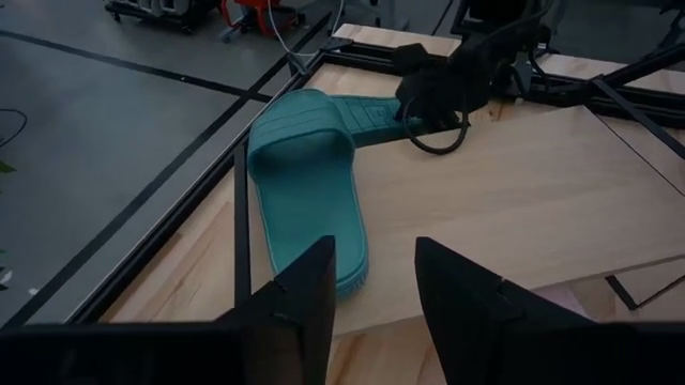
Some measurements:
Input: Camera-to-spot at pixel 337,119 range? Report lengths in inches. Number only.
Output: 13.3
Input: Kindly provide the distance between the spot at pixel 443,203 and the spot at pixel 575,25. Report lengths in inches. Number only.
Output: 115.0
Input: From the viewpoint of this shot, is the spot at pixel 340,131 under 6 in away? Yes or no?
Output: no
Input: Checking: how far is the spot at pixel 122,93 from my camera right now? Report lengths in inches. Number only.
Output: 95.5
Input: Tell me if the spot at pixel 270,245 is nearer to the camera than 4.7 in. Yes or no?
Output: no
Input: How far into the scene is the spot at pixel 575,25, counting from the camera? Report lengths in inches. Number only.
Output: 97.3
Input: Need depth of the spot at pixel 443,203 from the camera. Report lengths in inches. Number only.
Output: 13.4
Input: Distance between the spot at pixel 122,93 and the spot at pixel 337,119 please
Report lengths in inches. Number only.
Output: 105.8
